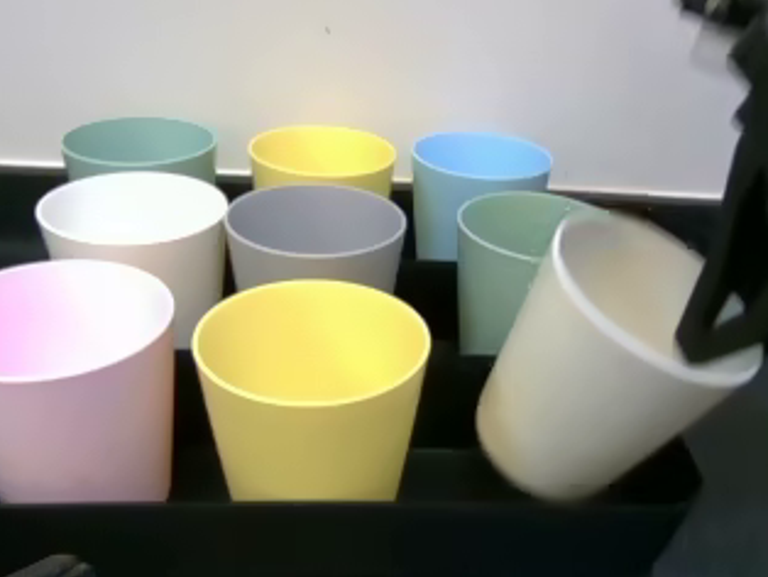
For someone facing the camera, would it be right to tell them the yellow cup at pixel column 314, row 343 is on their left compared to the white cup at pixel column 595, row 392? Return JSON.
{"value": "no"}
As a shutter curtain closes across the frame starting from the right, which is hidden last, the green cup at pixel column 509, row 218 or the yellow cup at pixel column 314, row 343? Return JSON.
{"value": "the yellow cup"}
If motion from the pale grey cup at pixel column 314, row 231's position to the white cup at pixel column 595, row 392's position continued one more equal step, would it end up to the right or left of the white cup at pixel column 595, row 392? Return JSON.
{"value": "right"}
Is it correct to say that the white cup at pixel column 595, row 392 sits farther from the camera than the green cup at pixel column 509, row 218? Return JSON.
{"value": "no"}
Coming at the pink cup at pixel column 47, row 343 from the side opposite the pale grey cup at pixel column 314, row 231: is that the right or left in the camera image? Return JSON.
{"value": "left"}
